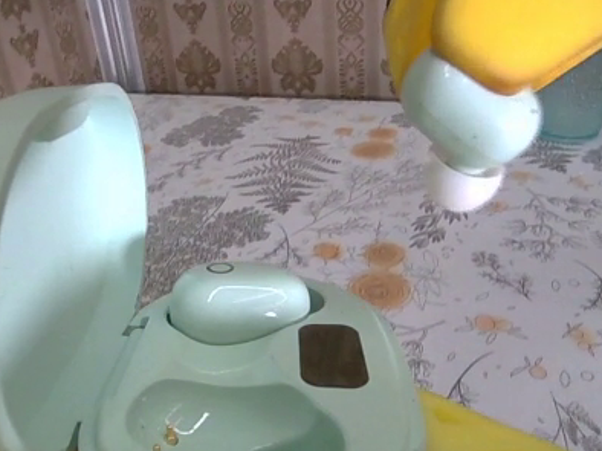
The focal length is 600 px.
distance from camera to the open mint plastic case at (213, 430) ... 6.8 centimetres.
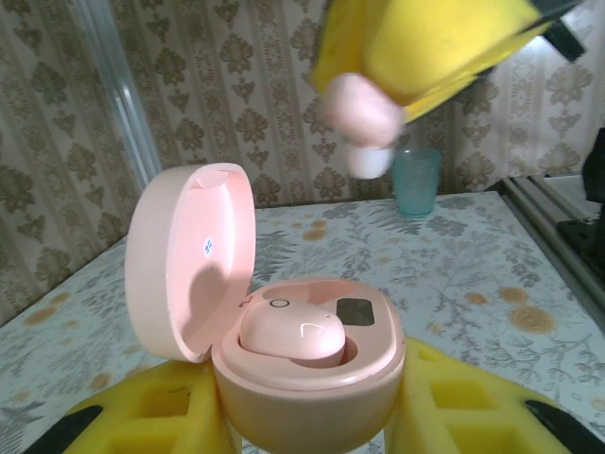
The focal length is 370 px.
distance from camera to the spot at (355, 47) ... 10.0 centimetres.
